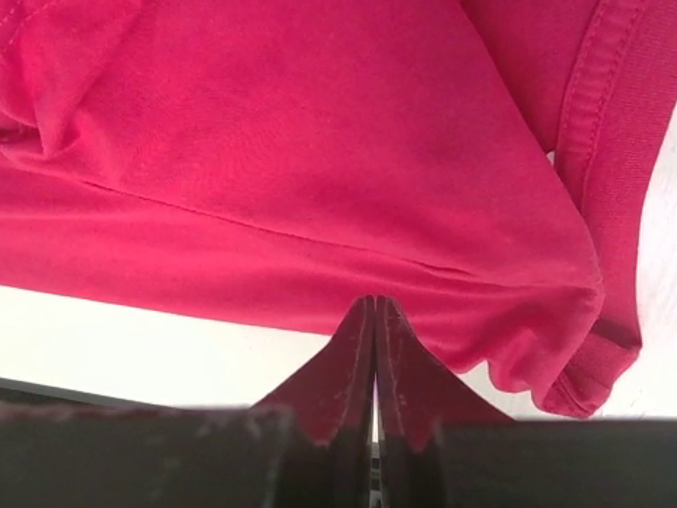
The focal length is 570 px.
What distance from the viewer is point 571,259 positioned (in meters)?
0.19

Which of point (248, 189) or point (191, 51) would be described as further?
point (248, 189)

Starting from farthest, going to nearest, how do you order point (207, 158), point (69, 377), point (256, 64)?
point (69, 377) → point (207, 158) → point (256, 64)

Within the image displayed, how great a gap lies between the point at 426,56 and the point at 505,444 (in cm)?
13.9

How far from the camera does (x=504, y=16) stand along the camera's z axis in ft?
0.47

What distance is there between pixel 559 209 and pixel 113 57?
0.482ft

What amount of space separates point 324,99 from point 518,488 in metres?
0.15

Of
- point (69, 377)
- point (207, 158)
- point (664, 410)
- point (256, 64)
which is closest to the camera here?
point (256, 64)

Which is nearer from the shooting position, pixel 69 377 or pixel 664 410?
pixel 664 410

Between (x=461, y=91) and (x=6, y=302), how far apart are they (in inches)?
11.14

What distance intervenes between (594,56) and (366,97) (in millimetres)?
63

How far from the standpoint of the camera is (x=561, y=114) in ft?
0.51

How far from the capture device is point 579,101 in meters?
0.15

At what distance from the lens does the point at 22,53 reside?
7.24 inches

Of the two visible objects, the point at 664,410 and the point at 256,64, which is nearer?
the point at 256,64

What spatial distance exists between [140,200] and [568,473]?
211 millimetres

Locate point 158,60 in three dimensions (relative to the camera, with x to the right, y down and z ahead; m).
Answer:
(-0.054, -0.058, 0.174)

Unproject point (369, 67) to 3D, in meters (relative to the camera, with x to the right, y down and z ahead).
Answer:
(0.009, -0.053, 0.160)

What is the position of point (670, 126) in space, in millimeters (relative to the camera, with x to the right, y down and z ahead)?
(91, -35, 148)

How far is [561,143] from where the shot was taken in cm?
16.4

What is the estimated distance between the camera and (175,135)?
18.8 cm

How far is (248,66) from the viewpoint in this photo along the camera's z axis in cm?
16.8

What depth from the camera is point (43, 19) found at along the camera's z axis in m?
0.17
